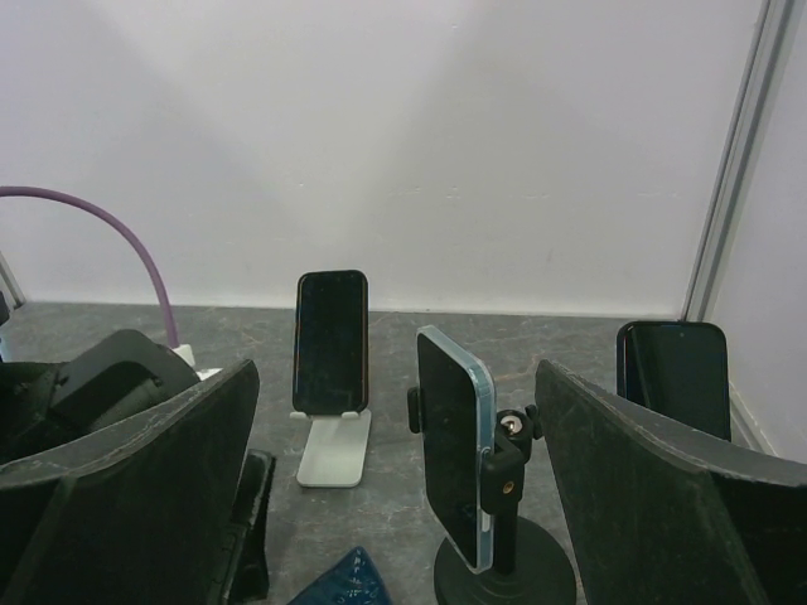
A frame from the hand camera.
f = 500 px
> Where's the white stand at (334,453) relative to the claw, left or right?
Left.
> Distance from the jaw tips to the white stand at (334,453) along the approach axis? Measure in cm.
Approximately 13.8 centimeters.
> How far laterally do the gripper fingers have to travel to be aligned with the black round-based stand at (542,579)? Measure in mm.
113 millimeters to the right.
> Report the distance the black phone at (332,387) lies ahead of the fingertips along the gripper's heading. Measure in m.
Approximately 0.173 meters.
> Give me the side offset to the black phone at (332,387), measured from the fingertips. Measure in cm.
6.5 centimeters to the left.
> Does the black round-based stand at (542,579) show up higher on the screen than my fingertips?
No.
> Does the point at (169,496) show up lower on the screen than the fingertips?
Yes.
